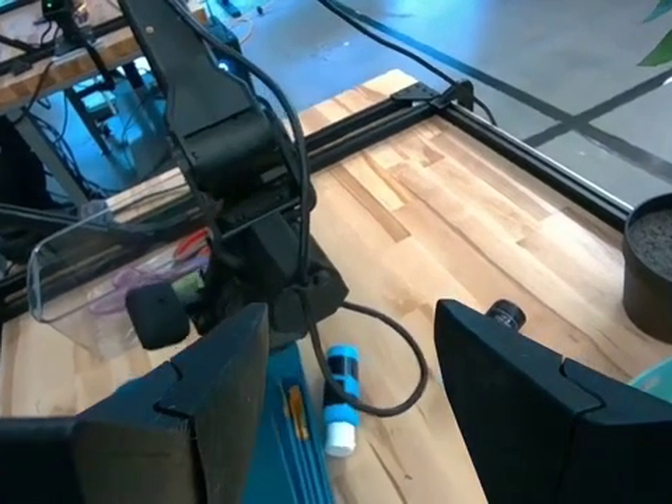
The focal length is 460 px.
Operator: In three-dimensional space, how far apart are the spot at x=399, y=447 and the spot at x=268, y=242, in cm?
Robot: 22.7
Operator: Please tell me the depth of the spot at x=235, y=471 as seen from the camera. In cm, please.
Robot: 7.8
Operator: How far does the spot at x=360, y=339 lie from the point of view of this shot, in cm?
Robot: 49.1
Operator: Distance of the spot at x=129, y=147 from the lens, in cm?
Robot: 239.2
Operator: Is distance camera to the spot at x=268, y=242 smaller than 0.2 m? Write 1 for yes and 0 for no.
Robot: 0
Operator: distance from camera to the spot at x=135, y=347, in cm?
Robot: 54.1
